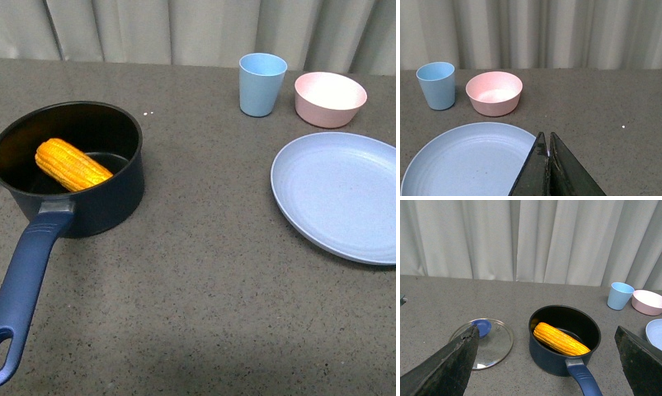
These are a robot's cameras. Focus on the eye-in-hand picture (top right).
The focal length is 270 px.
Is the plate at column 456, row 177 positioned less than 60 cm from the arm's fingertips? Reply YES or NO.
YES

